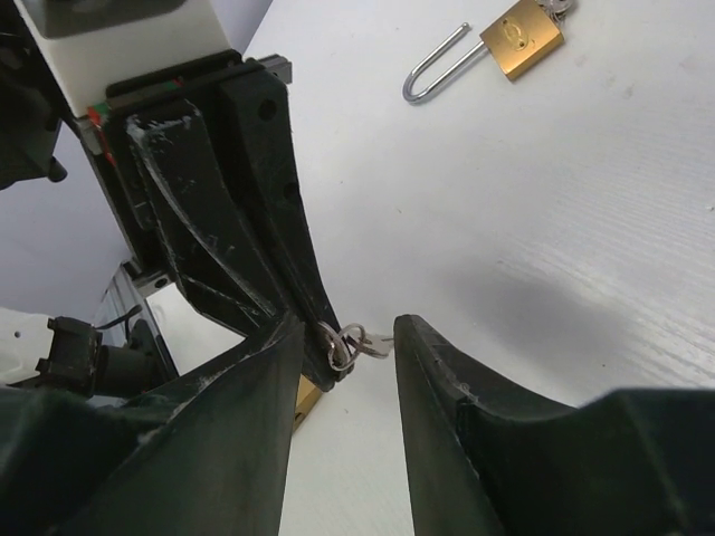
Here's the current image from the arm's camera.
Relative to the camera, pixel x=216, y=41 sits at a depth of six inches.
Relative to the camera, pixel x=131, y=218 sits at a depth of seven inches.
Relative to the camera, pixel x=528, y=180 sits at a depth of twelve inches.
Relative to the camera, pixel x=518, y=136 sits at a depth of thirteen inches.
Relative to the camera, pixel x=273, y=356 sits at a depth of four inches.
